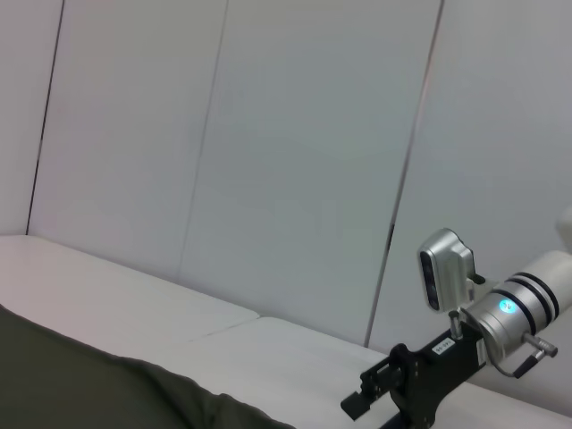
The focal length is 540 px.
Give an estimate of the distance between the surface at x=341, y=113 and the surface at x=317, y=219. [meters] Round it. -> 0.17 m
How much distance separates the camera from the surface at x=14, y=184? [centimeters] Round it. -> 108 cm
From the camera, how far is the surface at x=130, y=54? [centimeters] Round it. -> 104 cm
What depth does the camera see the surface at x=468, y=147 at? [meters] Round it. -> 0.79 m
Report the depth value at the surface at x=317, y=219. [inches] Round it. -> 35 in
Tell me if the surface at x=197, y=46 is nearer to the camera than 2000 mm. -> yep
